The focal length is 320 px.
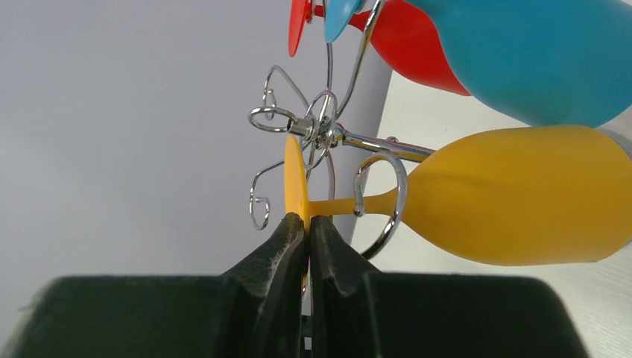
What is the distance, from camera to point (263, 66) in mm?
642

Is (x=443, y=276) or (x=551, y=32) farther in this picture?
(x=551, y=32)

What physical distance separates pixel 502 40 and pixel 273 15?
0.535 metres

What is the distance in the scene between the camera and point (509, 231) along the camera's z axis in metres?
0.145

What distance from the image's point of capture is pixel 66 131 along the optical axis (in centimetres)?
54.0

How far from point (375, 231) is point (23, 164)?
0.645m

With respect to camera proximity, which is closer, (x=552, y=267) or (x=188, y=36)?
(x=552, y=267)

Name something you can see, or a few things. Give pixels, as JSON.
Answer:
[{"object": "teal glass", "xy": [536, 52]}, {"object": "yellow wine glass", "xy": [522, 197]}]

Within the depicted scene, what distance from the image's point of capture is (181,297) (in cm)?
3.2

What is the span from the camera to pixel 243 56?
623 mm

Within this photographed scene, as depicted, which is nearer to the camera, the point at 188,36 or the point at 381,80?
the point at 188,36

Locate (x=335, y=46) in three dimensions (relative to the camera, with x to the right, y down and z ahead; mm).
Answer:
(48, -282, 691)

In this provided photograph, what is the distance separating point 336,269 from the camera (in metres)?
0.079

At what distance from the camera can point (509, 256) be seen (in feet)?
0.489

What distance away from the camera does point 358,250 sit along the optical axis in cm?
72.8

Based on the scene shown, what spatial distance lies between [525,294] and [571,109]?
0.233m

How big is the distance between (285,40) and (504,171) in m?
0.588

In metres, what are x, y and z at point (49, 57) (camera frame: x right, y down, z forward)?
(-0.425, -0.194, 0.511)
